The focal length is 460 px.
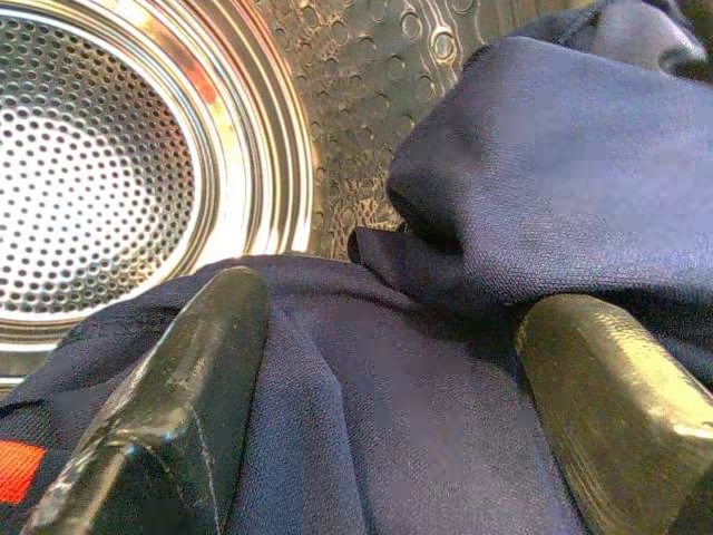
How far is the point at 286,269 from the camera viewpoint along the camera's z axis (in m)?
0.126

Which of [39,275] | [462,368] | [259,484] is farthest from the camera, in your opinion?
[39,275]

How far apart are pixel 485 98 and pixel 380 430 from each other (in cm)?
7.5

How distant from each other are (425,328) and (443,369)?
12 millimetres

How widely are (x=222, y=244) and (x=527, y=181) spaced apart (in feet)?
1.847

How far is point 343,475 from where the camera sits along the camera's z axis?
0.248ft

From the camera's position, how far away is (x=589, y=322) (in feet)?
0.236

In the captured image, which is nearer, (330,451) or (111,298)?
(330,451)

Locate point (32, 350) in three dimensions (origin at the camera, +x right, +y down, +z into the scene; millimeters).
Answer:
(-346, 93, 481)

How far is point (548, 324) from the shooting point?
8.2cm

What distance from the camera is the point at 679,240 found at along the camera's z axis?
8.3 centimetres

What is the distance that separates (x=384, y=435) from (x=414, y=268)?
4.3cm

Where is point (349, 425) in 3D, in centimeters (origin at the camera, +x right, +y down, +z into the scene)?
(-0.2, 3.0, 8.5)

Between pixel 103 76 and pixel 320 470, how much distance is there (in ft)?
1.950

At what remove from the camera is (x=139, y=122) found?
55.6 centimetres

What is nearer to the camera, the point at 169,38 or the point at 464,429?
the point at 464,429

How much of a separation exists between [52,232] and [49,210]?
0.99 inches

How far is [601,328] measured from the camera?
70mm

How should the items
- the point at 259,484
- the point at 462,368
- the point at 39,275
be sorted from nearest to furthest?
the point at 259,484 < the point at 462,368 < the point at 39,275

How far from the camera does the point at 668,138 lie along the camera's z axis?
0.095m

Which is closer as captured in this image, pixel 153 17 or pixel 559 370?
pixel 559 370

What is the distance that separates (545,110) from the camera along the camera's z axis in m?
0.098

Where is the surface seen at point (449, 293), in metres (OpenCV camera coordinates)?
(0.020, 0.007, 0.101)
